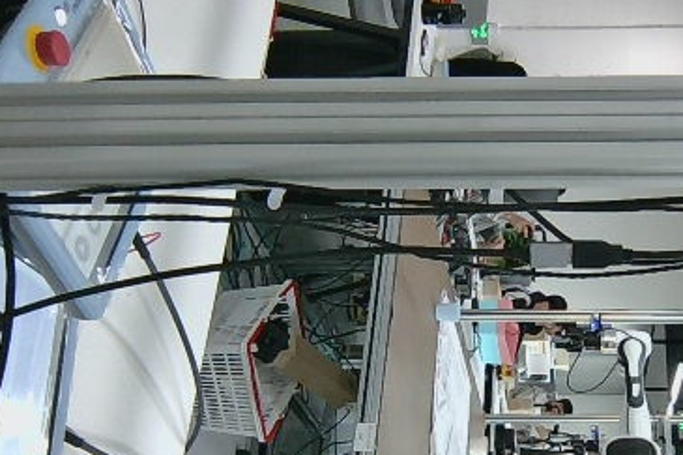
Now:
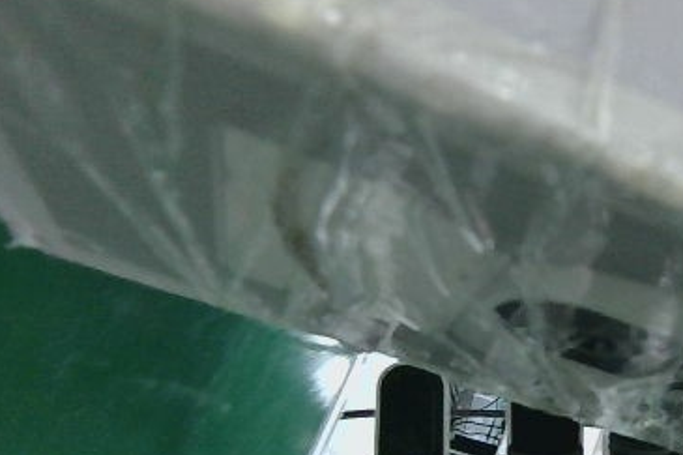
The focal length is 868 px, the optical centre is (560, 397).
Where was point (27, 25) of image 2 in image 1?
out of view
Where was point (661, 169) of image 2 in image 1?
out of view
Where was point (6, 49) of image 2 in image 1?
out of view
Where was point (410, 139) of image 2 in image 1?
out of view
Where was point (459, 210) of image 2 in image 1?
out of view
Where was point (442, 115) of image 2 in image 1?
out of view
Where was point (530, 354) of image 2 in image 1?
out of view
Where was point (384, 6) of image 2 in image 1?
out of view
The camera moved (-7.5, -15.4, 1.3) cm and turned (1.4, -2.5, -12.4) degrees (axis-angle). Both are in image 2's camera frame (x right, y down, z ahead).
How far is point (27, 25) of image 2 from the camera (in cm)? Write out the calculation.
Same point in image 1: out of view, so can't triangulate
Depth by eye ≈ 11.9 cm
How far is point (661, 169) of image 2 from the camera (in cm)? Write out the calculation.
Same point in image 1: out of view, so can't triangulate
Depth by eye ≈ 12.0 cm
